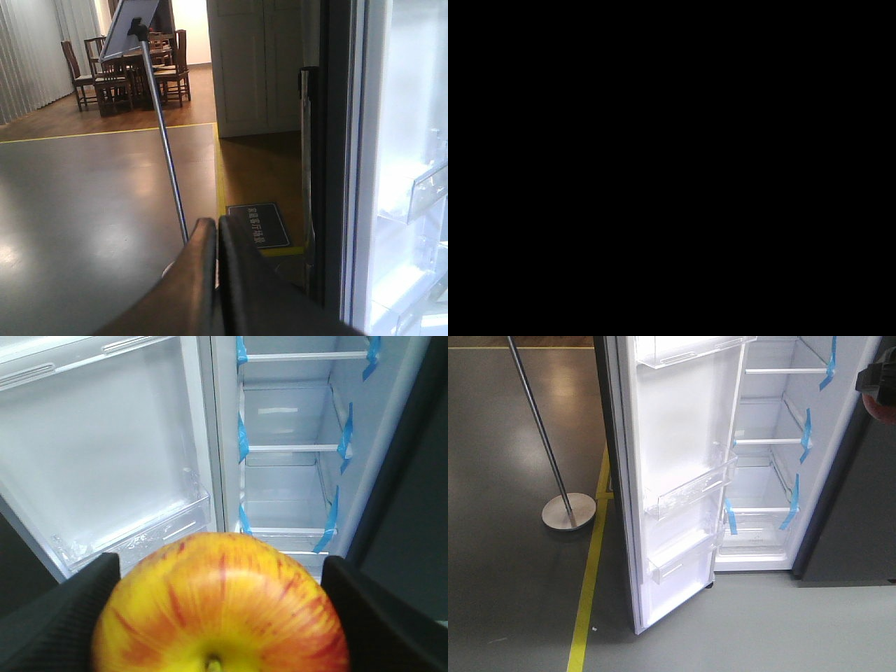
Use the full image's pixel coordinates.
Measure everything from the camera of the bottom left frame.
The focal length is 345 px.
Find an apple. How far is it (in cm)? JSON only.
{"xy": [220, 609], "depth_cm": 8.6}
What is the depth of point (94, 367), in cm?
46.1
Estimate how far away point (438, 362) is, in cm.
57.3
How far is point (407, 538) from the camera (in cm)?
85.2
